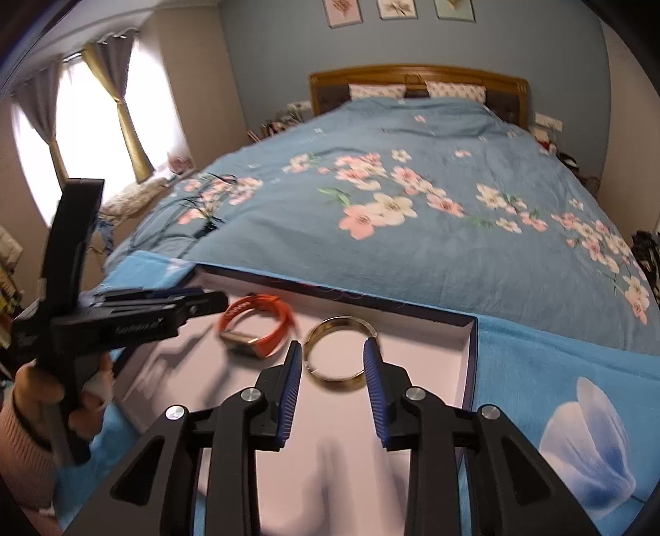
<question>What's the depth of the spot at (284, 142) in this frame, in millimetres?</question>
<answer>1080 mm</answer>
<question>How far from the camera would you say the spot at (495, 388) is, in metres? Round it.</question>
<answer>0.15 m</answer>
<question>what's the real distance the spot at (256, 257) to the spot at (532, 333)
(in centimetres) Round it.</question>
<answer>42 cm</answer>
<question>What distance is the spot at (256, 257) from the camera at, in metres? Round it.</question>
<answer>0.44 m</answer>
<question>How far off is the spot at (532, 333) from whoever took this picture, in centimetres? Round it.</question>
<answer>16 cm</answer>
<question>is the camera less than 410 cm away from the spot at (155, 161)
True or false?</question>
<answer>True</answer>
